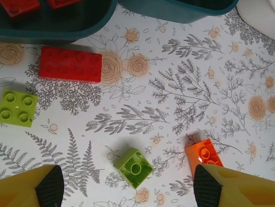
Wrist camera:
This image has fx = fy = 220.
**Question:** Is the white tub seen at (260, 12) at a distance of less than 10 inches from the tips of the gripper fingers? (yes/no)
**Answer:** no

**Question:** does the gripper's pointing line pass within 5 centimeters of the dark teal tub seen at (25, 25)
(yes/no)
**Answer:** no

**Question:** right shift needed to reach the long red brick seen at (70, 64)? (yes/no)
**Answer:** no

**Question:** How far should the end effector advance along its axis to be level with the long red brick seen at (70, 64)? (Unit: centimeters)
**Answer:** approx. 15.1 centimeters

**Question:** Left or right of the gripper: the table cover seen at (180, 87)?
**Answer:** right

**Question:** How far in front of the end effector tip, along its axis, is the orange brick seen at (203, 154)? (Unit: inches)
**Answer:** approx. 6.2 inches

